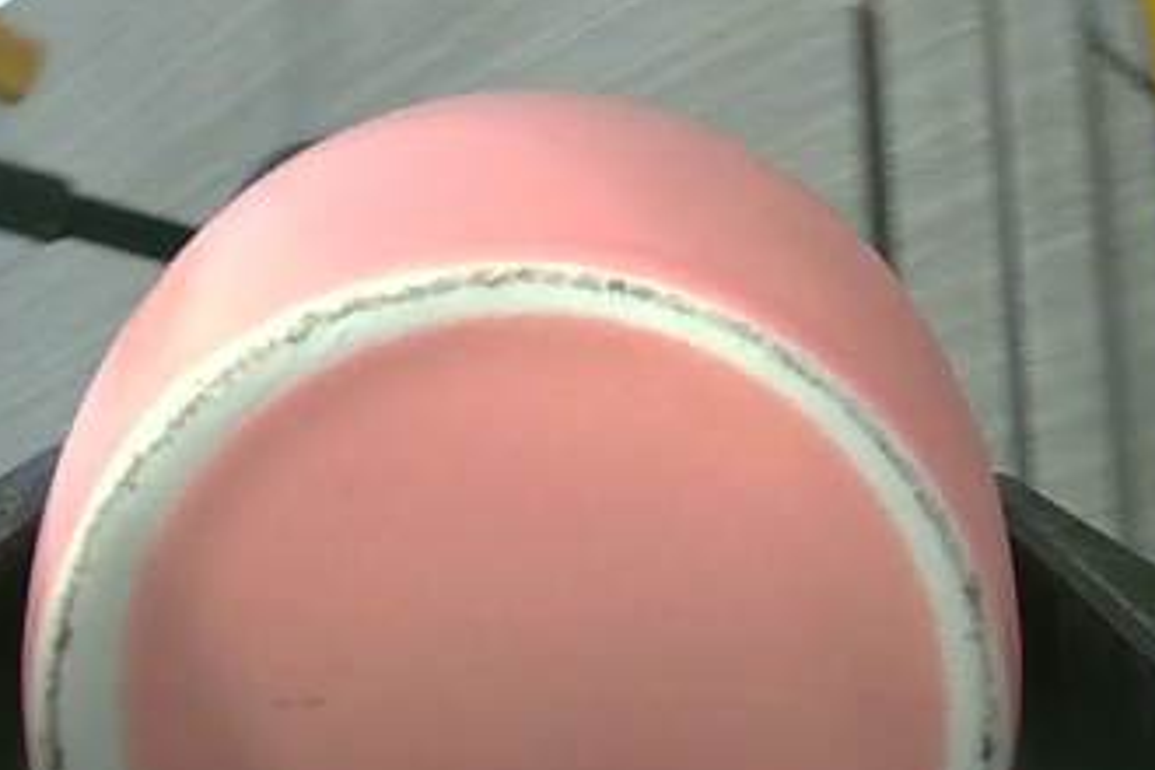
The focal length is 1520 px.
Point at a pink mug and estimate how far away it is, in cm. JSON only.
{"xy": [523, 652], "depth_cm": 9.0}
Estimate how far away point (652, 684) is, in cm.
9.0
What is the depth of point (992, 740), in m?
0.091
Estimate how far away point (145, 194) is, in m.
0.685
